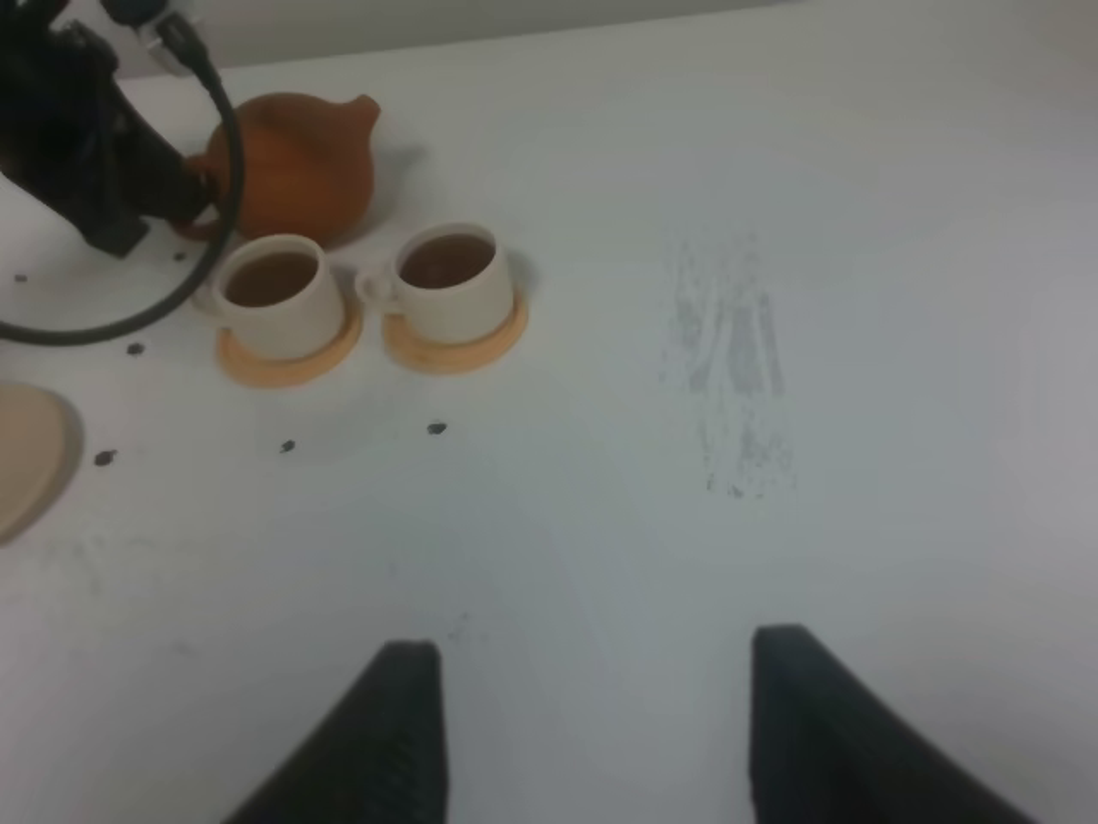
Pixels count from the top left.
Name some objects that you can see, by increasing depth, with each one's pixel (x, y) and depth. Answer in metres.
1. white cup: [474, 309], 0.488 m
2. white cup: [307, 321], 0.497 m
3. round wooden coaster: [417, 354], 0.509 m
4. round wooden coaster: [241, 364], 0.517 m

